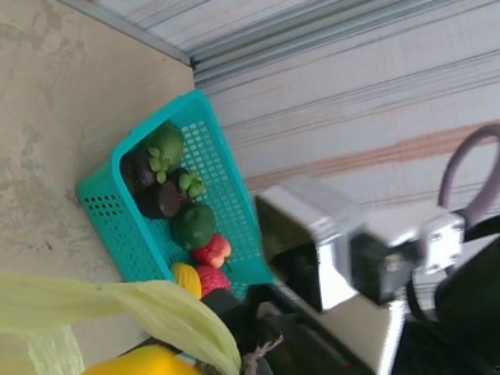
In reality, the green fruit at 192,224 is 7 centimetres wide.
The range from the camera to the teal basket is 59 centimetres.
